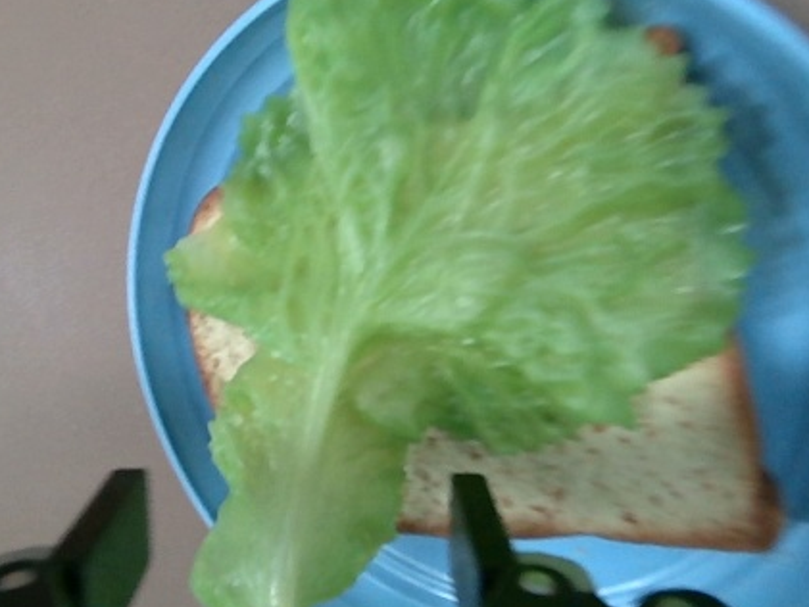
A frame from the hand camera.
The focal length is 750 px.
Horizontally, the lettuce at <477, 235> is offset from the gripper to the right.
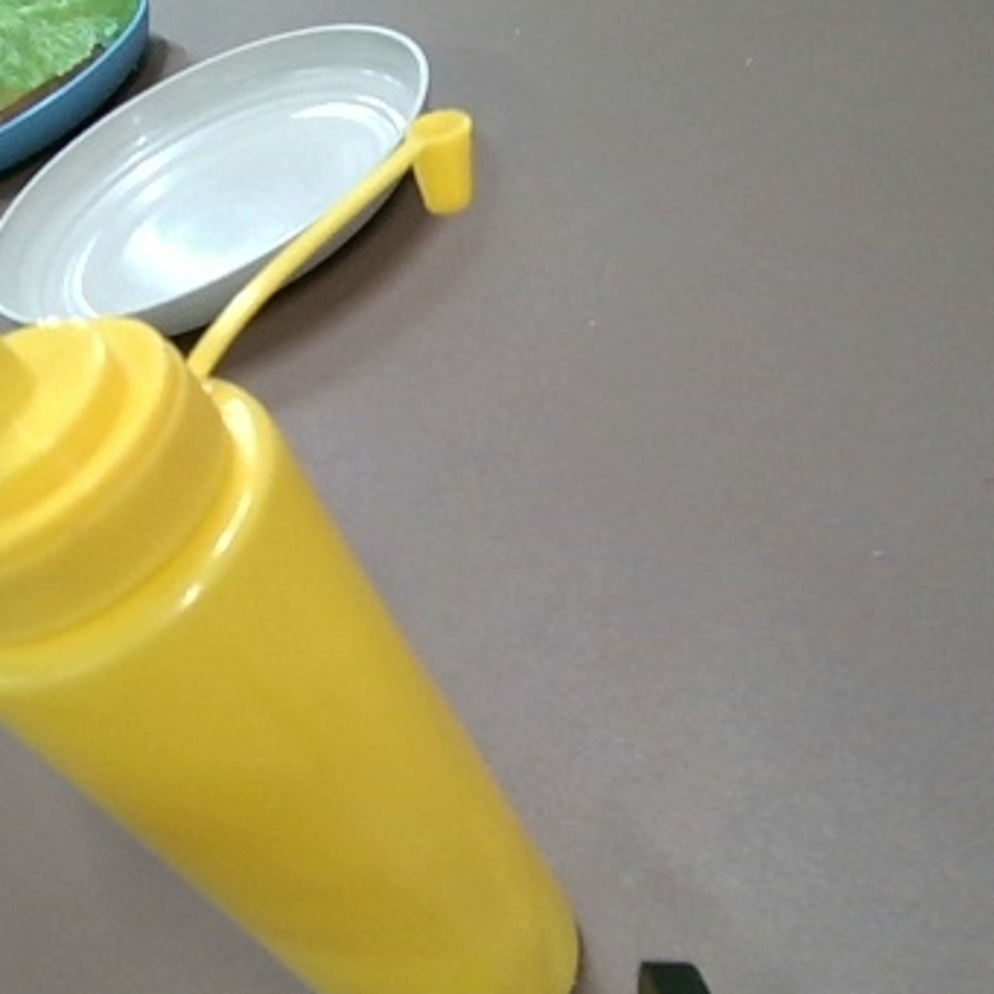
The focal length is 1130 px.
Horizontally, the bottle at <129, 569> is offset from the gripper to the left.
